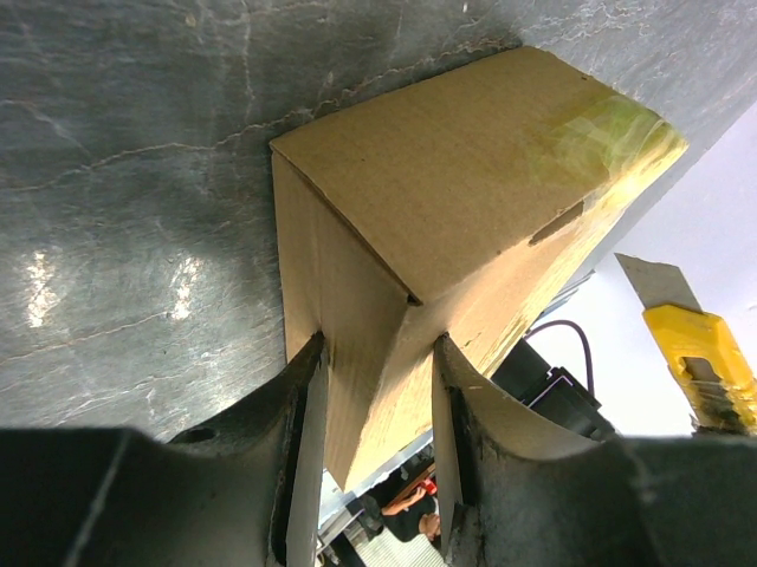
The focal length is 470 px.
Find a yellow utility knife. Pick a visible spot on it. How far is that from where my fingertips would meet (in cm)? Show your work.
Where the fingertips would meet: at (378, 345), depth ≈ 14.9 cm
Yellow utility knife: at (707, 365), depth ≈ 13.8 cm
Ahead = object depth − fingertip depth = 13.8 − 14.9 = -1.1 cm
Right of the fingertips ≈ 9.9 cm
Down from the fingertips ≈ 0.5 cm
Distance = √(ahead² + right² + down²) = √((-1.1)² + 9.9² + 0.5²) = 10.0 cm
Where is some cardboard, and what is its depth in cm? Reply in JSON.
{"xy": [442, 203], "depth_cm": 9.2}
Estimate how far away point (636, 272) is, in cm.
14.8
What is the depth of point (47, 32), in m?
0.061
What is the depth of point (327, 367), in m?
0.137
